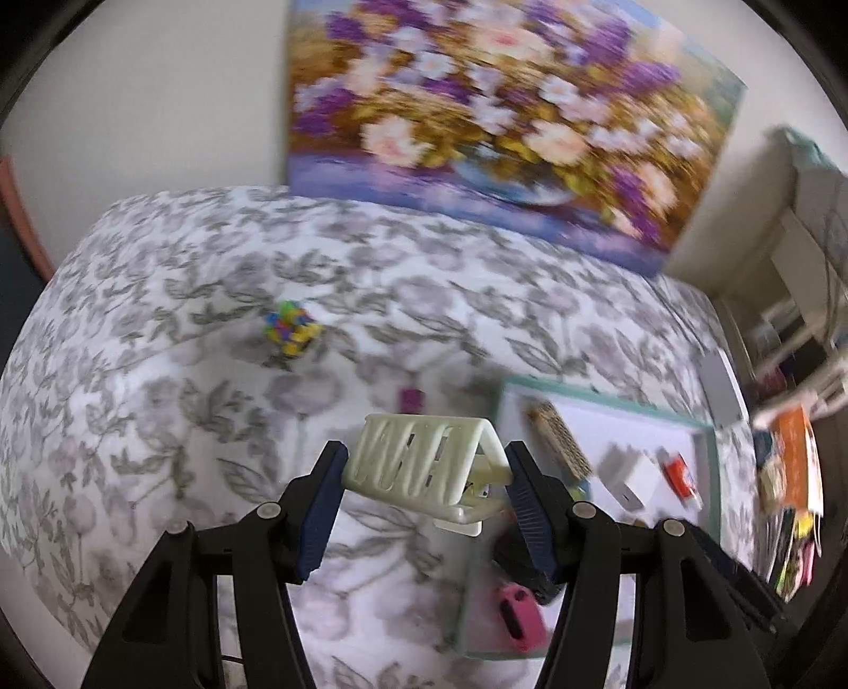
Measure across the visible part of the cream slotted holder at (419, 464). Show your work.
Real size ≈ 3.1 cm
Edge pixels: (416, 512), (450, 416)
Size in the image = √((450 − 416)² + (512 − 416)²) = 102 px
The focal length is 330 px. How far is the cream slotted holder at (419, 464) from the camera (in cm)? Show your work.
Distance from the camera = focal length × real size ÷ size in the image = 330 × 3.1 ÷ 102 = 10.0 cm
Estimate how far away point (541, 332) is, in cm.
32.8
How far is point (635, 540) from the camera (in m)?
0.061
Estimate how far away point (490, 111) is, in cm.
29.0
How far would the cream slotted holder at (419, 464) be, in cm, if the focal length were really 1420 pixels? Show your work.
Distance from the camera = focal length × real size ÷ size in the image = 1420 × 3.1 ÷ 102 = 43.2 cm
